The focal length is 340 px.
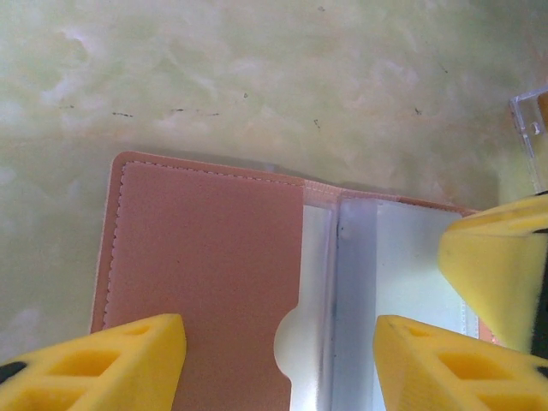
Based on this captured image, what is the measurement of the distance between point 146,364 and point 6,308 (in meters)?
0.044

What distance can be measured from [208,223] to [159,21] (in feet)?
0.222

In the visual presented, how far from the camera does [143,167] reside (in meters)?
0.098

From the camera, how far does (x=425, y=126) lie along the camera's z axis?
150 millimetres

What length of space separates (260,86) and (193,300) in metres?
0.076

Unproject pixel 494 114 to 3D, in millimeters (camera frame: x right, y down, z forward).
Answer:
(113, -47, 170)

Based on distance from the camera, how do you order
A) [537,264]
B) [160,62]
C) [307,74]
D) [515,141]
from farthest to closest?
[515,141], [307,74], [160,62], [537,264]

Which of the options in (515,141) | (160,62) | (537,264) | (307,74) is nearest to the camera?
(537,264)

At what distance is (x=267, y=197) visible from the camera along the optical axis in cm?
10.7

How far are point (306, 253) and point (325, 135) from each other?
0.046 metres

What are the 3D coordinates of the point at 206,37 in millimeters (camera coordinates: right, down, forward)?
(-23, -57, 114)

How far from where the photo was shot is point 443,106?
156mm

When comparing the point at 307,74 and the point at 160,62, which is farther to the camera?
the point at 307,74

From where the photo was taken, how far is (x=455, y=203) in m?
0.152

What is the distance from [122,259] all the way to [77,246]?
0.043 ft

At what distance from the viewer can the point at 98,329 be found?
91 mm

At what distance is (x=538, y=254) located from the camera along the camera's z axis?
8.3cm

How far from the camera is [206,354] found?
0.314ft

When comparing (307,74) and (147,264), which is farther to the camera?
(307,74)

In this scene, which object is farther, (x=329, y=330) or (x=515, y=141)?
(x=515, y=141)

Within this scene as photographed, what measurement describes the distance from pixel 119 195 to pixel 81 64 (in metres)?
0.040

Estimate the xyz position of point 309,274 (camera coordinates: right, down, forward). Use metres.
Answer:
(0.012, 0.024, 0.116)

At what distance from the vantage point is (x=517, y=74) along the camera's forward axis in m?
0.182
